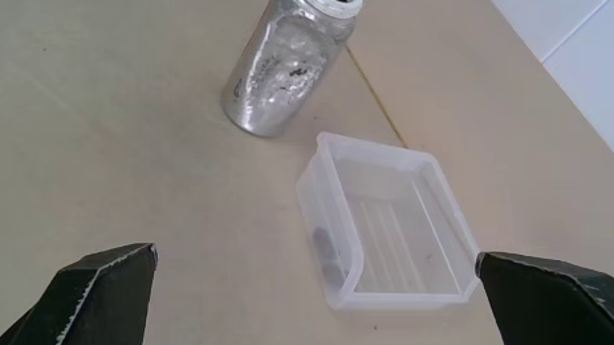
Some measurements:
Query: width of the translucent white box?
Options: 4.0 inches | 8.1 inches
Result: 4.0 inches
